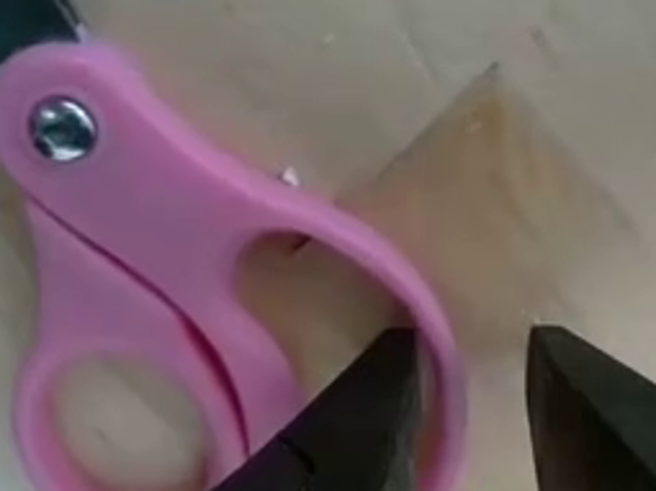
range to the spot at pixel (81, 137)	3.9in.
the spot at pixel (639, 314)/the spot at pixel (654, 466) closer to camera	The spot at pixel (654, 466).
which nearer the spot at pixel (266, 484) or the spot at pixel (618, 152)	The spot at pixel (266, 484).
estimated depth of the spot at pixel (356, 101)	4.0in.
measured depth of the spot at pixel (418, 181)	4.1in.
